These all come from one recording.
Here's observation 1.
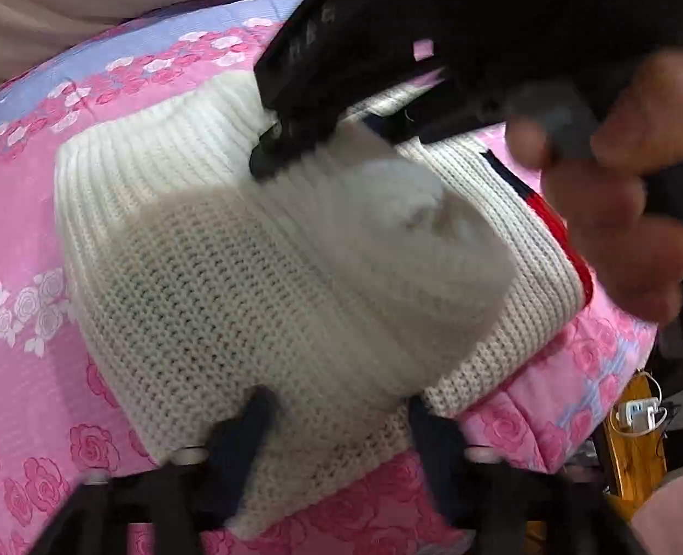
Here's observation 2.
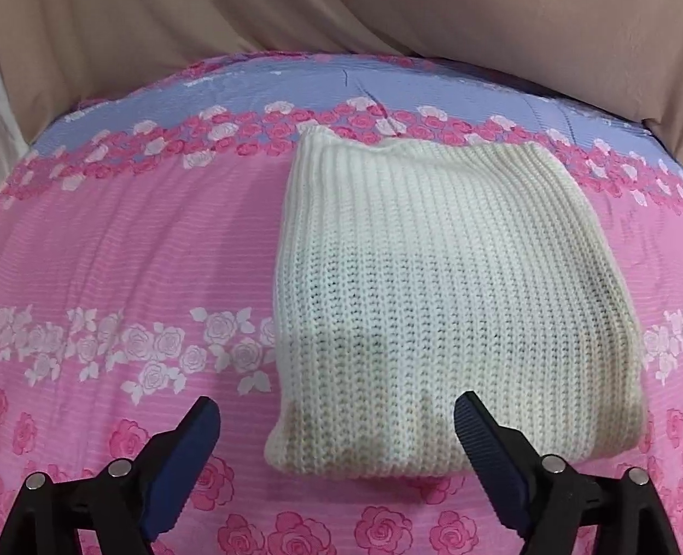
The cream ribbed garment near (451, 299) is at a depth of 6.2 inches.
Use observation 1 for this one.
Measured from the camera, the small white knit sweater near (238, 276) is 4.7 inches away.
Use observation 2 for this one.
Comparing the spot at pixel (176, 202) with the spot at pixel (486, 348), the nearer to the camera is the spot at pixel (486, 348).
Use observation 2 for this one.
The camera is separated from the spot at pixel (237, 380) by 7.4 inches.
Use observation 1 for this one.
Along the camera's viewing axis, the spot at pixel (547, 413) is 6.6 inches out.
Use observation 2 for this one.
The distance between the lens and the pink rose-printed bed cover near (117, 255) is 9.4 inches.
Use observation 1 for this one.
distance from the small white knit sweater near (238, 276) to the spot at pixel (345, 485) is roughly 3.8 inches
